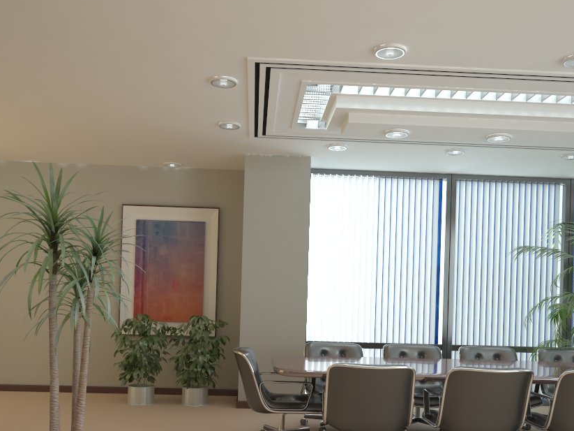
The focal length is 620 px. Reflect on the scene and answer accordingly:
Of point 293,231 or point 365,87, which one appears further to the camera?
point 293,231

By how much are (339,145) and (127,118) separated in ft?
7.47

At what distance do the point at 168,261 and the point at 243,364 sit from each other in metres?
3.32

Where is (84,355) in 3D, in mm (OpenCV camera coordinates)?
(-1174, 804, 3484)

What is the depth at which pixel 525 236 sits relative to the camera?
836cm

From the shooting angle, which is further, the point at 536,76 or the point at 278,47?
the point at 536,76

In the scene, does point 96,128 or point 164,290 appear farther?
point 164,290

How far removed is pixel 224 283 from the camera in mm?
8227

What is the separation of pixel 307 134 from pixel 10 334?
477cm

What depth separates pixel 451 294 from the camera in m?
8.10

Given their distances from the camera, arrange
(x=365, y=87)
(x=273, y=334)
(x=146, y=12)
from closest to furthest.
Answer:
1. (x=146, y=12)
2. (x=365, y=87)
3. (x=273, y=334)

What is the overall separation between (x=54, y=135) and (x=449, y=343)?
547cm

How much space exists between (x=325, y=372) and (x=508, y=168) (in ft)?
14.5

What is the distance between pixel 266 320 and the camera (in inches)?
286

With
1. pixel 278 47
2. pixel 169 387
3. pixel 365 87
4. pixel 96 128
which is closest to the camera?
pixel 278 47

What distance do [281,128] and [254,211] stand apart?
4.49 feet

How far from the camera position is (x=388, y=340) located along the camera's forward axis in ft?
26.5

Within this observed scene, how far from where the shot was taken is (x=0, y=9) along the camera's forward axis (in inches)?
157

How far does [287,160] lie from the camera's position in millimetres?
7550

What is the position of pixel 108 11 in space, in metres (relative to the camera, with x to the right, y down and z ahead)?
(-1.10, -1.24, 3.98)

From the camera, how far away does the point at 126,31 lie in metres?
4.25

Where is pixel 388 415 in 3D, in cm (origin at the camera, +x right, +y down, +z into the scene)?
(74, 146, 437)

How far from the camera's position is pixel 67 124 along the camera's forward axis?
649 centimetres
